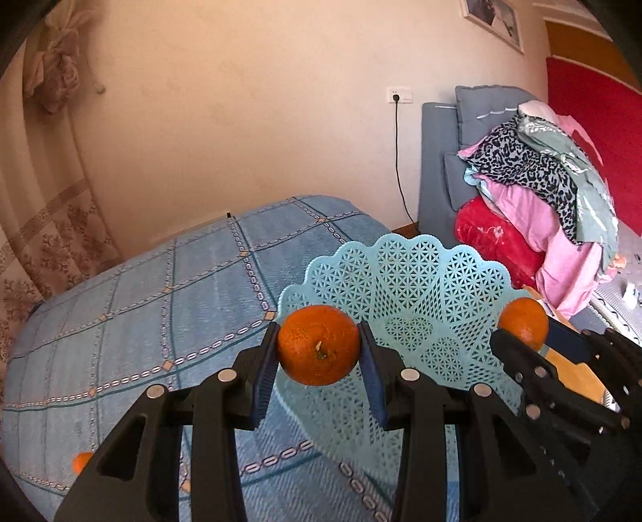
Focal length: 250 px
farthest of the large orange seen at (317,341) and the light blue lattice basket seen at (431,303): light blue lattice basket
the large orange seen at (317,341) width estimate (cm): 3.6
